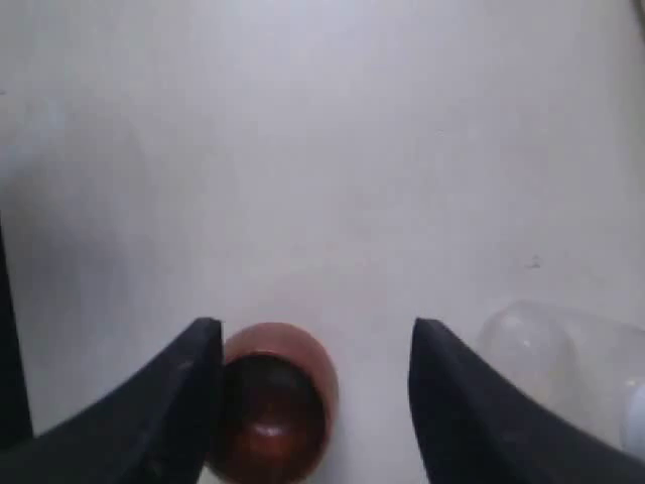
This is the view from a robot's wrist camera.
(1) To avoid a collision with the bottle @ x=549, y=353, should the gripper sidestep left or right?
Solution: Left.
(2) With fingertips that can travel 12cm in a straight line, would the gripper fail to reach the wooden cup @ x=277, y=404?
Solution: Yep.
